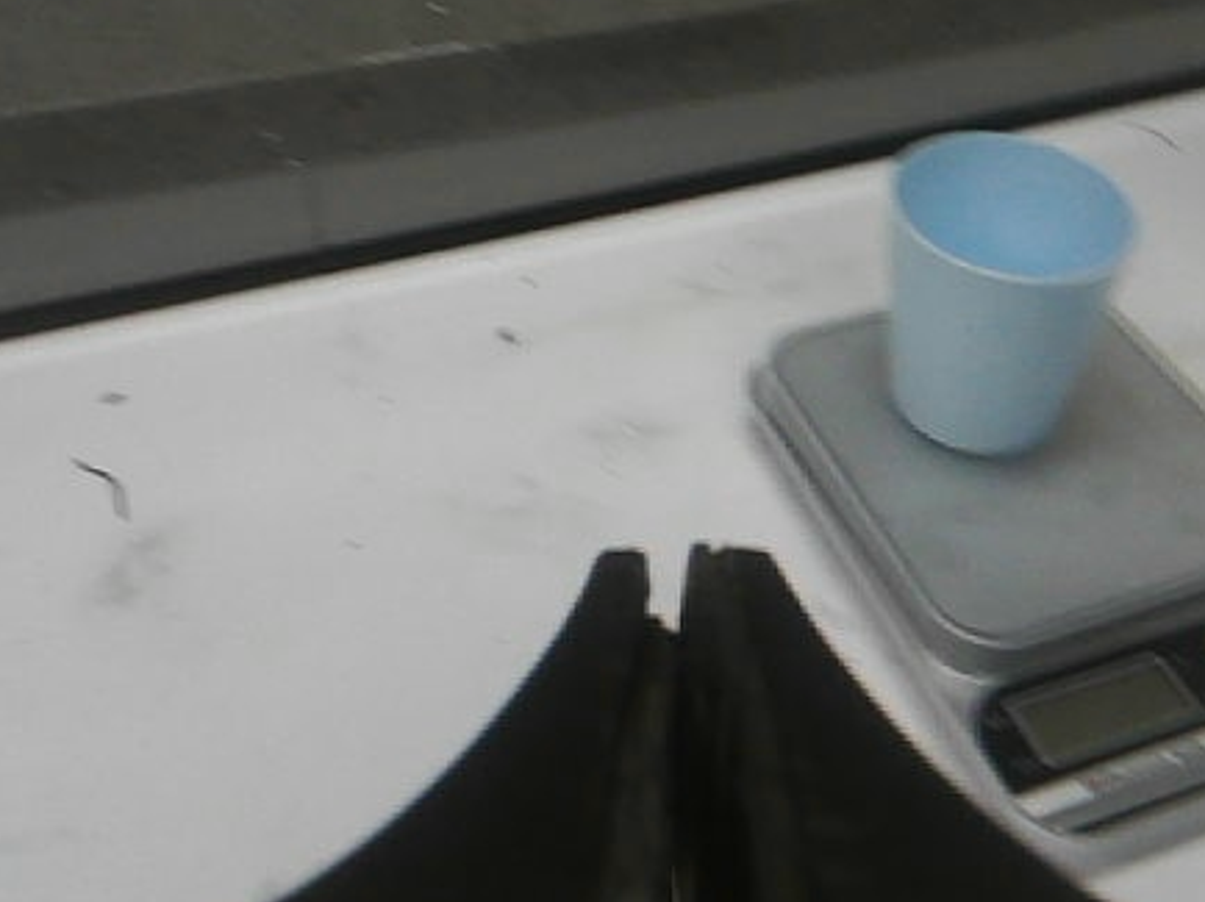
In image coordinates, must the scale at (1128, 628) move up or down to reach the pale blue cup?
Answer: up
Looking at the gripper camera image, is the pale blue cup narrower than 5 centimetres?
Answer: no
